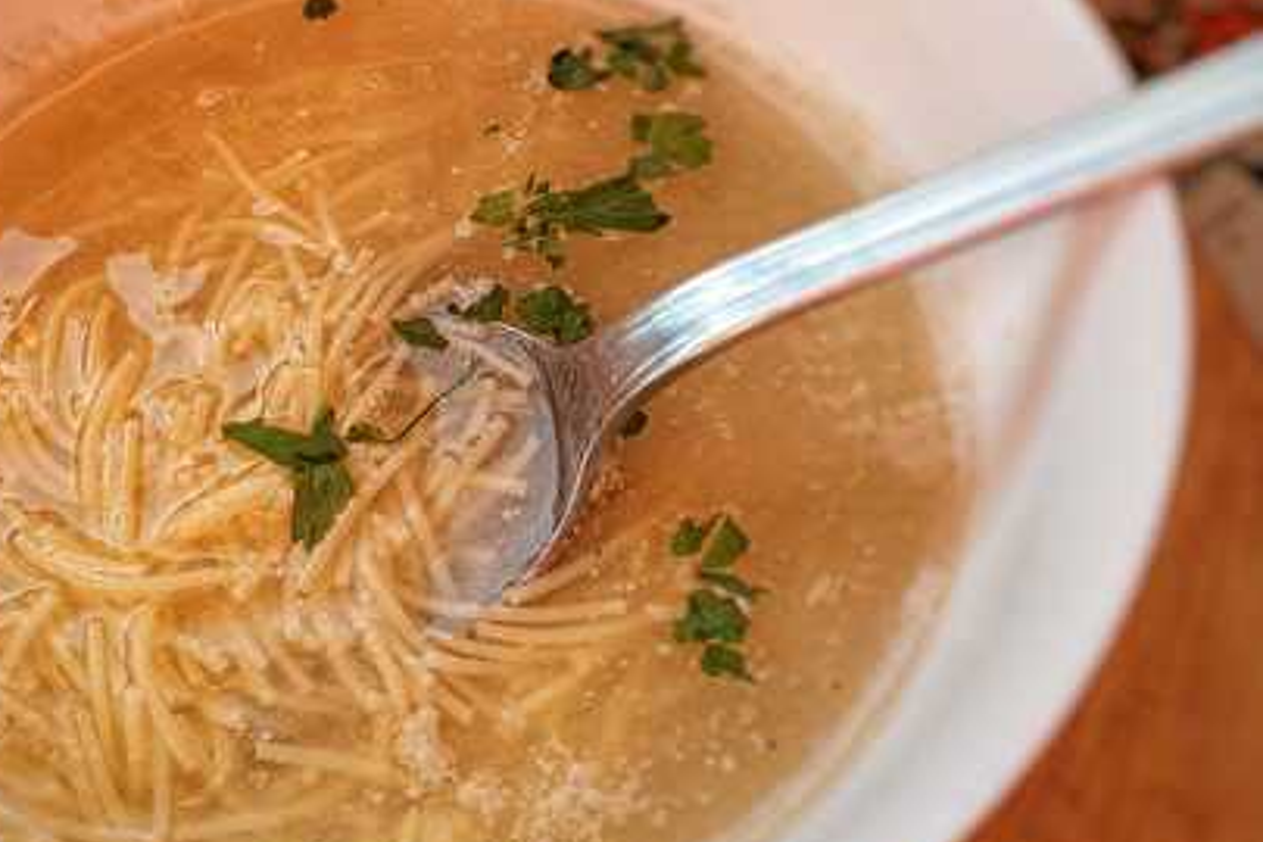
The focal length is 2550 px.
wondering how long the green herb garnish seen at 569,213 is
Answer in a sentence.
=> Taking its longest dimension, the green herb garnish seen at 569,213 measures about 2.1cm.
